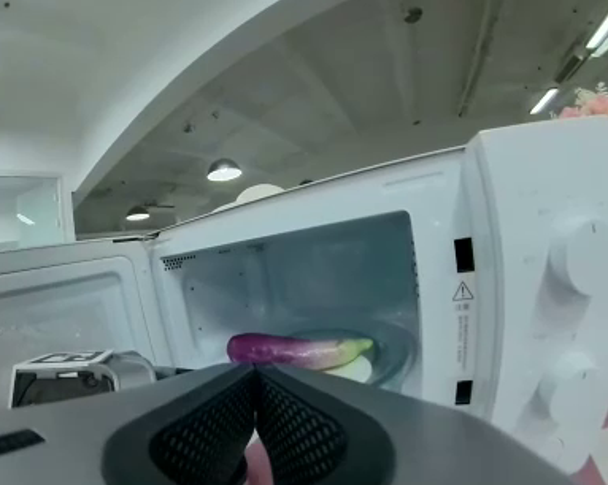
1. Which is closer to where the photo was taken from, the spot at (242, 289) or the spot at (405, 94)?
The spot at (242, 289) is in front.
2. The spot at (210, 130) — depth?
That's 11.2 ft.
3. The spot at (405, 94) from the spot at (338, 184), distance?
Close to 14.4 ft.
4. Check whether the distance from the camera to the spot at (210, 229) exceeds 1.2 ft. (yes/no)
no
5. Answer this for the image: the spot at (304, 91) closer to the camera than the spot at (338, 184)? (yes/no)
no
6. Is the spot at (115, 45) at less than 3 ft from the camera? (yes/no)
no
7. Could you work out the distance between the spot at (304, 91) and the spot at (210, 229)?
It comes to 12.0 ft.
